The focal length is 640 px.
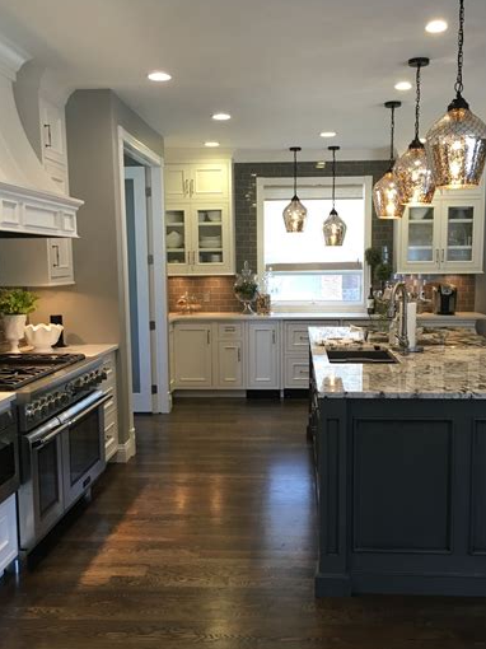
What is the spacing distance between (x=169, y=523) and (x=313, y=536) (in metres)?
0.83

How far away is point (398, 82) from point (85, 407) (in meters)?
2.96

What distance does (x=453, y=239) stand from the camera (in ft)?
22.9

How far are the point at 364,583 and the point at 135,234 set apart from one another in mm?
4276

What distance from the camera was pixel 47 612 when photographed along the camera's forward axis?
2705mm

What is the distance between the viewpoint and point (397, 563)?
282 centimetres

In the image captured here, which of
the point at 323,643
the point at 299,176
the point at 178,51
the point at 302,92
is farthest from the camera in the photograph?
the point at 299,176

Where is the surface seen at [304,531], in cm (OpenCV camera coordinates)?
(34, 115, 351)

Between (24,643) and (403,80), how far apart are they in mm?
3920

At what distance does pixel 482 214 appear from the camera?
690cm

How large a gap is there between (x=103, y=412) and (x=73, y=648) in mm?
1938

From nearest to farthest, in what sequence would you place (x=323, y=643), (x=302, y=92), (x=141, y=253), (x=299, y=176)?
(x=323, y=643), (x=302, y=92), (x=141, y=253), (x=299, y=176)

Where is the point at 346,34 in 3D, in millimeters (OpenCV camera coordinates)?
(554, -1543, 3457)

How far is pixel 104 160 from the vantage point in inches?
180

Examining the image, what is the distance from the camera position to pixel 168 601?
2.79 m

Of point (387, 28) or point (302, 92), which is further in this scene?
point (302, 92)

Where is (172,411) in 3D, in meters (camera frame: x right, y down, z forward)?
(-0.72, 0.89, 6.53)

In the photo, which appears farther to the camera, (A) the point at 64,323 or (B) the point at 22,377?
(A) the point at 64,323

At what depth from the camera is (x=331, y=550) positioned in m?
2.81

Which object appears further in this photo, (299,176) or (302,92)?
(299,176)

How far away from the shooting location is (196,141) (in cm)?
661

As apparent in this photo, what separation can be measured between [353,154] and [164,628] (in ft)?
19.2

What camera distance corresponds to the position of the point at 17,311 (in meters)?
4.04
